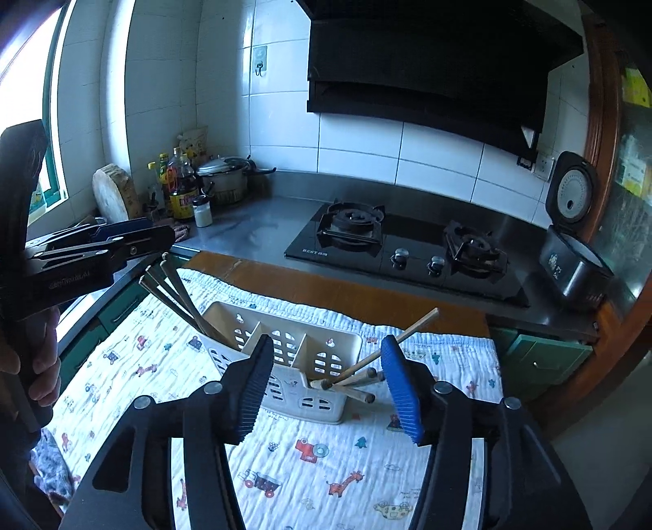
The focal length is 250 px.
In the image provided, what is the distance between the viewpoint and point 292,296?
0.545 metres

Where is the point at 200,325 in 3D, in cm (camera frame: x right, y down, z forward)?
(-14.0, 5.4, 25.3)

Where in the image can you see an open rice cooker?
[571, 261]

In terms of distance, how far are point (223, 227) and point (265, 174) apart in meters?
0.369

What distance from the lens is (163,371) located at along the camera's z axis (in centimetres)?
35.7

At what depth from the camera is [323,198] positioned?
40.85 inches

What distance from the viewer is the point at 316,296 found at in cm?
55.0

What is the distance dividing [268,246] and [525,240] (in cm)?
107.0

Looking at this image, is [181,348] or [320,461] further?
[181,348]

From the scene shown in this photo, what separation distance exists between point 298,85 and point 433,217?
30.64 inches

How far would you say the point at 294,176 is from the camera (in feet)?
3.339

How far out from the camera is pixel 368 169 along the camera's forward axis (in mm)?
946

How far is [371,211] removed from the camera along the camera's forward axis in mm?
840

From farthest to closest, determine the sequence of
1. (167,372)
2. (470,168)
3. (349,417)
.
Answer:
(470,168)
(167,372)
(349,417)

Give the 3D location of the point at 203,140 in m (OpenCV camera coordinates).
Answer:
(-0.602, -0.675, 1.001)

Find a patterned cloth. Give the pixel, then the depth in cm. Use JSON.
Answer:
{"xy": [326, 456], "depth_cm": 27.7}

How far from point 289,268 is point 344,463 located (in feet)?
1.526

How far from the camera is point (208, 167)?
2.860ft

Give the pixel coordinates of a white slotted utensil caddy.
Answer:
[294,359]

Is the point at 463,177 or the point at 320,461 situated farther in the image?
the point at 463,177

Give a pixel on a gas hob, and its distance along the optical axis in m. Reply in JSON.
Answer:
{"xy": [407, 253], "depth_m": 0.681}
